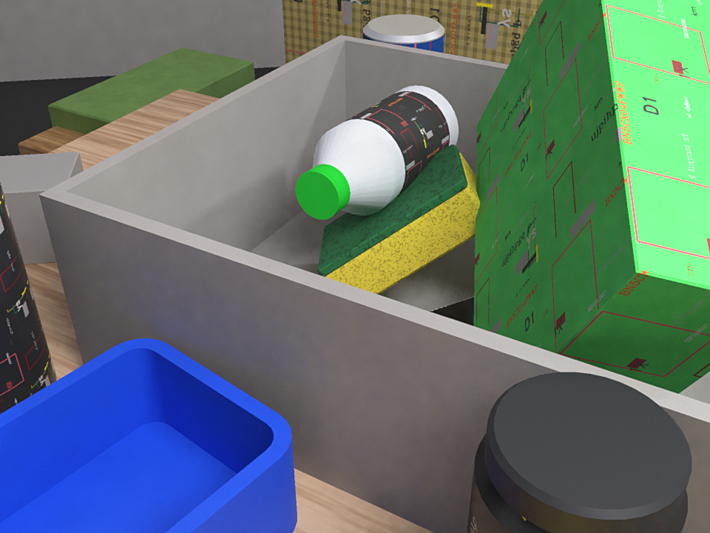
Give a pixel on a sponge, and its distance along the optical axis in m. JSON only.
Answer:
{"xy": [404, 228], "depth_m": 0.472}

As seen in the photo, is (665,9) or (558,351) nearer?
(558,351)

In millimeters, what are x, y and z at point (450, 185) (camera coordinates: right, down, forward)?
(56, -48, 461)

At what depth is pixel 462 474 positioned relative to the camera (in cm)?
34.1

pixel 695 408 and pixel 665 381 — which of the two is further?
pixel 665 381

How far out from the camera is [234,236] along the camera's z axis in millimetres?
549

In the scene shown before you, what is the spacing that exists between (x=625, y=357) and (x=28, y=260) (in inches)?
16.82

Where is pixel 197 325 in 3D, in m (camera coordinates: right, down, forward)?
(-0.078, 0.029, 0.387)

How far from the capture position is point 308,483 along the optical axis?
397 millimetres

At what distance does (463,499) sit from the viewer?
1.146 ft

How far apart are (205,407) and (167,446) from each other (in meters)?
0.044

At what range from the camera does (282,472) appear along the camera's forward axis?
344 mm

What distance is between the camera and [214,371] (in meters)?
0.400

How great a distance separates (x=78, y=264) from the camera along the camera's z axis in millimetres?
415

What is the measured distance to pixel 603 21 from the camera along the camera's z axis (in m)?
0.338

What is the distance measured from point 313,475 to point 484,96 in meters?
0.308

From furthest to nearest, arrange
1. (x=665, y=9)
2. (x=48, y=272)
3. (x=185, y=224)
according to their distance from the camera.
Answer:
1. (x=48, y=272)
2. (x=185, y=224)
3. (x=665, y=9)

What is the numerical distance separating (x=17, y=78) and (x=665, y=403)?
322.3 centimetres
